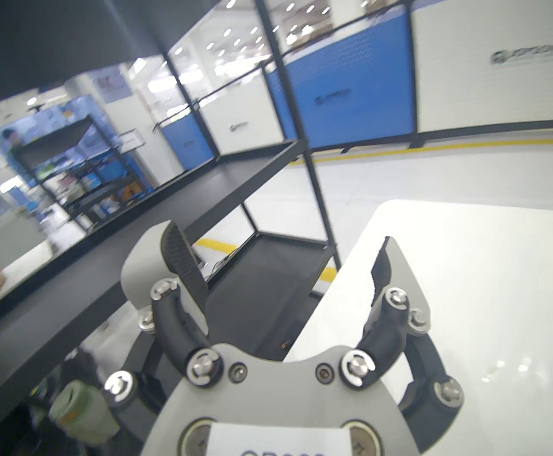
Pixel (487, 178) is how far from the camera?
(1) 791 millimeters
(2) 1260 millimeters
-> (2)
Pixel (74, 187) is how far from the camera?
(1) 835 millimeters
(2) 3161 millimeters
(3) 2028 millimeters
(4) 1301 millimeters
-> (3)
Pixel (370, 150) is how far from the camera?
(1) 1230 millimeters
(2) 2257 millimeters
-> (2)
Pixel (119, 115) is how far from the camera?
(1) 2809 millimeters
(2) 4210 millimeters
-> (1)
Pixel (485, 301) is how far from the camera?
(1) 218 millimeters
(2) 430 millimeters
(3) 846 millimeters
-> (1)
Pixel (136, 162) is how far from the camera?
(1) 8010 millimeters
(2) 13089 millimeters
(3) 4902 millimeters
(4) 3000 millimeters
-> (4)
